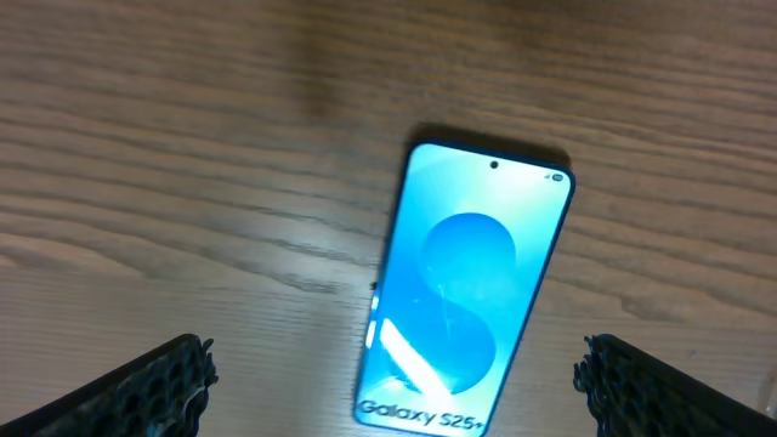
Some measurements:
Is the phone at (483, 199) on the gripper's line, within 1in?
no

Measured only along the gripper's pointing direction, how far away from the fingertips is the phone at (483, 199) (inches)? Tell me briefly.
3.4in in the pointing direction.

